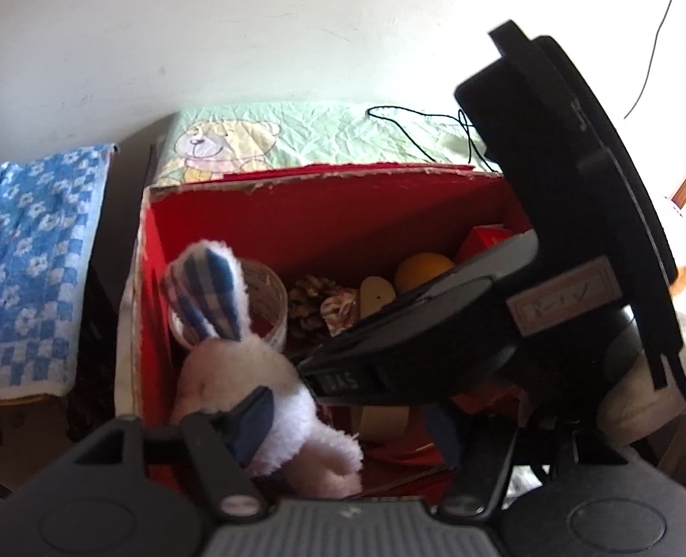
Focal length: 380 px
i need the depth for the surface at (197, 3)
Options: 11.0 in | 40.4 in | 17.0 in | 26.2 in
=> 17.0 in
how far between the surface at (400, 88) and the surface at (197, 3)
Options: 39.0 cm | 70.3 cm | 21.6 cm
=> 39.0 cm
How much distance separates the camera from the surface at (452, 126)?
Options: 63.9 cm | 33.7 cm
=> 63.9 cm
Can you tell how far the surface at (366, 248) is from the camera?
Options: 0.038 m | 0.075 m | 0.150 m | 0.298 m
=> 0.298 m
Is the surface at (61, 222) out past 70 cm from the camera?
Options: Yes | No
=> No
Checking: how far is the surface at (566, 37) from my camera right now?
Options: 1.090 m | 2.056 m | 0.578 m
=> 0.578 m
